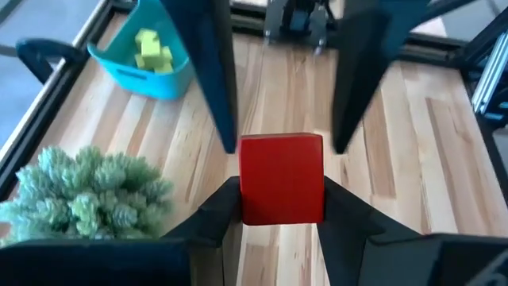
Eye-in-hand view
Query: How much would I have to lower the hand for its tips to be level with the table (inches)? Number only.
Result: 10.2
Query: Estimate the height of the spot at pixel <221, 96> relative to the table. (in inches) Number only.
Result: 11.3
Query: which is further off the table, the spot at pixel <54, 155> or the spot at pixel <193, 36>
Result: spot at pixel <193, 36>
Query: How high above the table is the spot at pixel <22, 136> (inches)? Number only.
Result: 0.6
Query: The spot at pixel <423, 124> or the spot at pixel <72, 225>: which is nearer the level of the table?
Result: spot at pixel <423, 124>
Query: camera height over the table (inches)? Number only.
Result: 14.3
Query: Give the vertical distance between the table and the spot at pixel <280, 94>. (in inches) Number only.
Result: 0.0
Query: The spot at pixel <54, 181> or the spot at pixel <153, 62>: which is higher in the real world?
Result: spot at pixel <54, 181>
